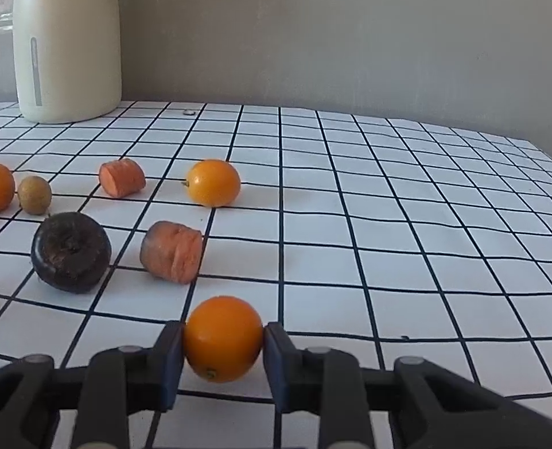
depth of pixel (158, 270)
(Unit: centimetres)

Around 21.3 centimetres.

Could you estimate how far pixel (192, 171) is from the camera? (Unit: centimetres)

Somewhere near 28.6 centimetres.

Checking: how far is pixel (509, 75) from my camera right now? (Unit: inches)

Around 20.7 inches.

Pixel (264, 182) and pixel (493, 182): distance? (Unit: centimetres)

That's roughly 23.6 centimetres.

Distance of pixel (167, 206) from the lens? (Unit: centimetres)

Pixel (167, 206) sits about 29.3 centimetres away.

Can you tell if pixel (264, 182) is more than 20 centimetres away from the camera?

yes

